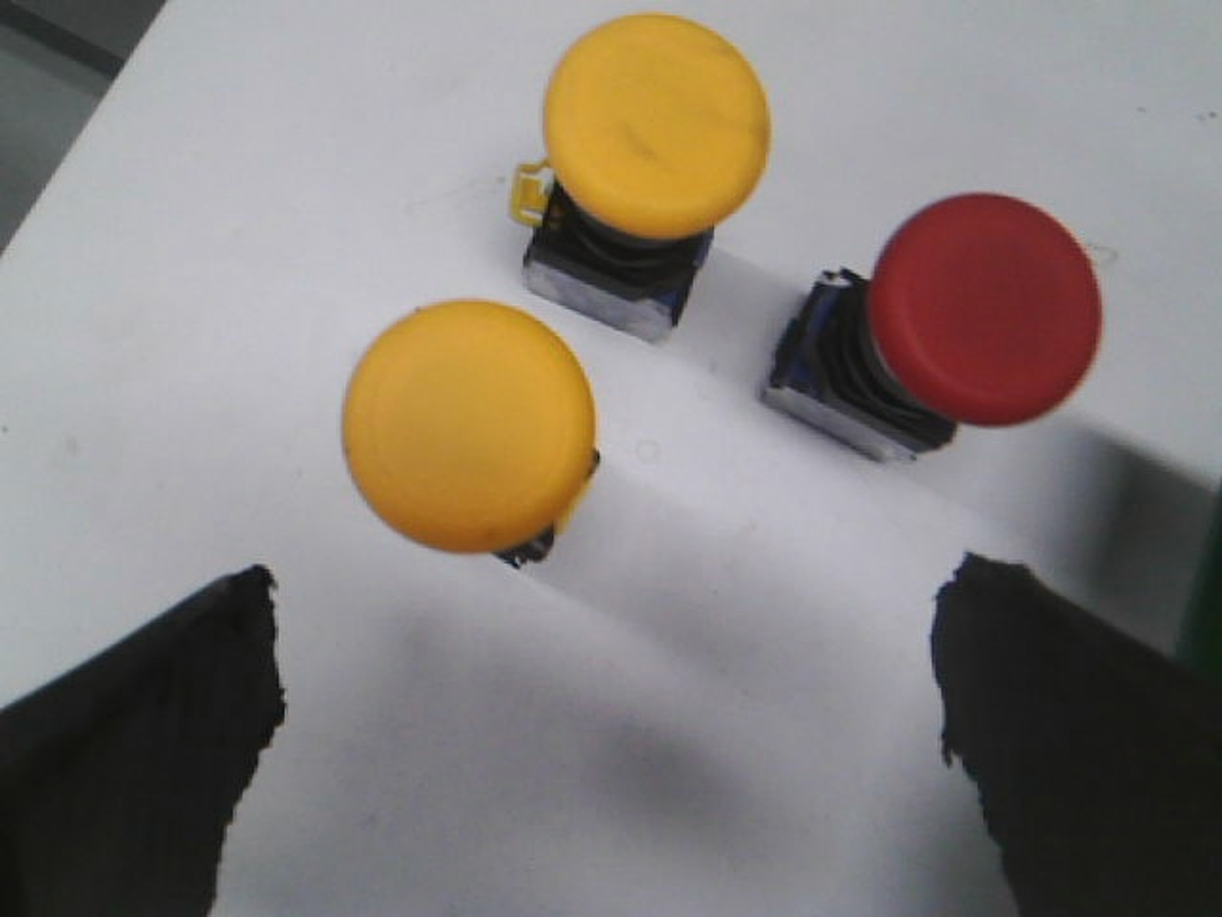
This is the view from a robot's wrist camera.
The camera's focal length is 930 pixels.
### I need to know whether the red button is narrow enough for fingers that open to 6 centimetres. Is it?
Yes

### Going by the photo, to move the red button to where the yellow-capped btn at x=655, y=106 is, would you go right or left?
left

### Where is the red button vertically in the frame compared to the yellow-capped btn, up or down?
down

